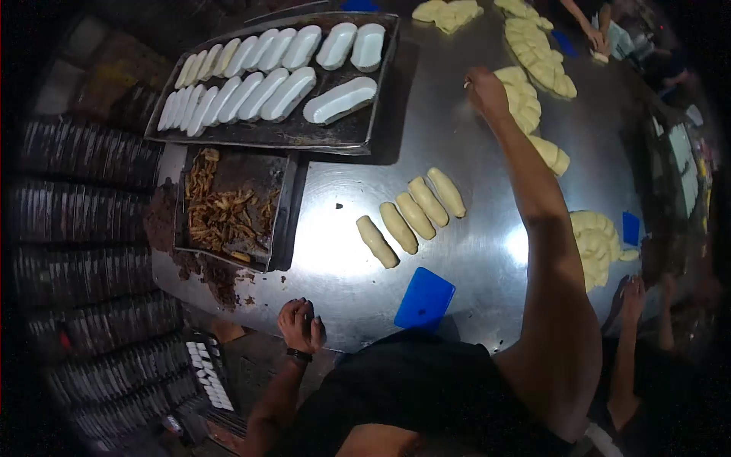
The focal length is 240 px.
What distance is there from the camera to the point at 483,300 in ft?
1.40

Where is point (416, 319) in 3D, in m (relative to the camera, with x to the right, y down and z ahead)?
(0.098, 0.198, 0.451)

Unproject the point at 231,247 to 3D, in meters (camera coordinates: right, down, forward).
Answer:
(-0.335, 0.058, 0.498)

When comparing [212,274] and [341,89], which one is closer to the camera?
[341,89]

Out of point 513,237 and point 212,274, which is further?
point 212,274

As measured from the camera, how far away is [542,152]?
40.7 centimetres

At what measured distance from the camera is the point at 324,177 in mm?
497

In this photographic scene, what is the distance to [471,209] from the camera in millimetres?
448

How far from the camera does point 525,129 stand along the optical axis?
406mm

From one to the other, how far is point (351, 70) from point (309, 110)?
0.492ft

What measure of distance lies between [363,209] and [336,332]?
0.28 m

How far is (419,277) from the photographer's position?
1.486 feet

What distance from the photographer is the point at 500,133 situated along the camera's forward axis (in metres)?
0.32

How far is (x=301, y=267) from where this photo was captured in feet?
1.61

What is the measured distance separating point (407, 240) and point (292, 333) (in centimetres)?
30.9

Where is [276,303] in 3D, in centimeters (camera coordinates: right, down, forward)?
(-21.7, 18.3, 49.1)

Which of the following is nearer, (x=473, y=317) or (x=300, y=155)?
(x=473, y=317)

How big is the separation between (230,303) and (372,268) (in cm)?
38.2

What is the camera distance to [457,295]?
439mm

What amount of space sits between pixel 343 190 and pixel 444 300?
1.016 ft

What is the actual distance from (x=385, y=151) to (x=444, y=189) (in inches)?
5.85
